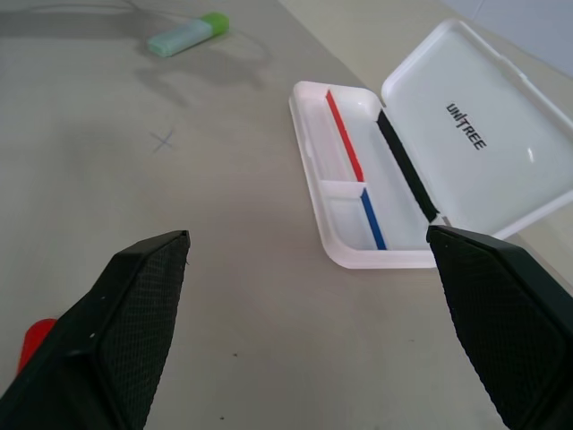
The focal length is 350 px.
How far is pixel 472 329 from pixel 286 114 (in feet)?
0.947

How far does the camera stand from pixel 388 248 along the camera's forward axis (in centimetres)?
24.7

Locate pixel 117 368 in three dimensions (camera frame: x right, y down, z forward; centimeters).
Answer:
(-2.8, 2.7, 6.0)

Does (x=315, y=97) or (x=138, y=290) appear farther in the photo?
(x=315, y=97)

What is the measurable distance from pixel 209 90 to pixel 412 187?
0.702 ft

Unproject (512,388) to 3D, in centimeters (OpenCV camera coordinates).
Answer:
(4.4, 3.3, 6.6)

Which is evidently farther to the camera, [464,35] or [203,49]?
[203,49]

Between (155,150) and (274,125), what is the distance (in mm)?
108

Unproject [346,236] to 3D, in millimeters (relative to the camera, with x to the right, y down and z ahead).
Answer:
(45, 16, 252)

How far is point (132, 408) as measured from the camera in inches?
2.57

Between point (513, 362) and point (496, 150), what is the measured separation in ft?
0.698

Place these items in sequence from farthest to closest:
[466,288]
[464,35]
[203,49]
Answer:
[203,49], [464,35], [466,288]

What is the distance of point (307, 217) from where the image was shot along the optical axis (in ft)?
0.832

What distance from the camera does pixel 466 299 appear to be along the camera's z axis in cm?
8.2

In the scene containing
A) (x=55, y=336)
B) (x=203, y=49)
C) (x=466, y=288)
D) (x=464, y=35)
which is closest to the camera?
(x=55, y=336)

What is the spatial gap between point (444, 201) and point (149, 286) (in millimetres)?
246

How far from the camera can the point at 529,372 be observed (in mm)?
62

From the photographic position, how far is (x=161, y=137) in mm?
292

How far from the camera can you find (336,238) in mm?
226

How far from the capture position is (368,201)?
0.893ft

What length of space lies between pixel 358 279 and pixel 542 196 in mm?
120

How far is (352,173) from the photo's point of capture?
0.954ft
